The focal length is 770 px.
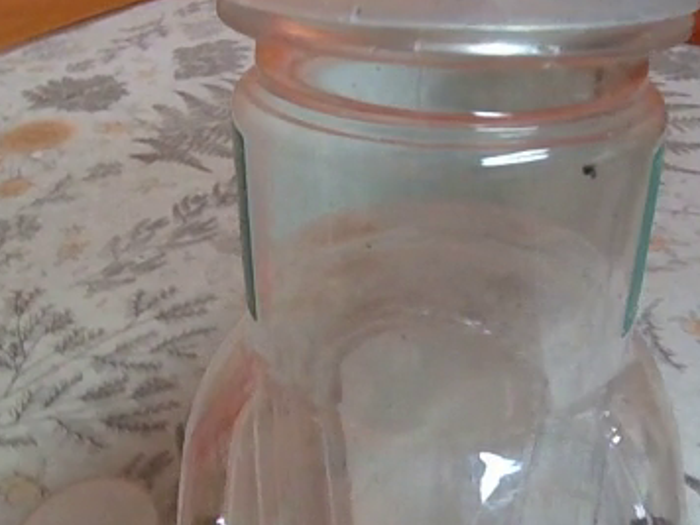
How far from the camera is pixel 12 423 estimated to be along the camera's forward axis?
0.260 metres

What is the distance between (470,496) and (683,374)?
8.77 inches

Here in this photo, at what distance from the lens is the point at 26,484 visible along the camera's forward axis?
0.239 m

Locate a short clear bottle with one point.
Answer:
[443, 413]

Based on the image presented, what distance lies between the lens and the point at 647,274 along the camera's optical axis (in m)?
0.319

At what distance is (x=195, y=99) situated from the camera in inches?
18.66

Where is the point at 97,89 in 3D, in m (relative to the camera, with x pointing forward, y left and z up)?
(0.490, 0.155, 0.106)

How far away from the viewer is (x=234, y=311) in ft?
1.003

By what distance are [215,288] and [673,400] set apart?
182 mm

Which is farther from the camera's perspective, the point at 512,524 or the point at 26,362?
the point at 26,362

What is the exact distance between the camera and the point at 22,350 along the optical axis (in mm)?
290

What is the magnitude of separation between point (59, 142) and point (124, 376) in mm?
200

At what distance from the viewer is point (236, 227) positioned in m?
0.356

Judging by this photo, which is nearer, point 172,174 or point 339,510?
point 339,510

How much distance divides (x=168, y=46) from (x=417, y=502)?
0.524m

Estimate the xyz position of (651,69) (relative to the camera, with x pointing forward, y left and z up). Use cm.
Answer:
(50.5, -20.3, 13.0)

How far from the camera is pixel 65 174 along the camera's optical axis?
15.75 inches
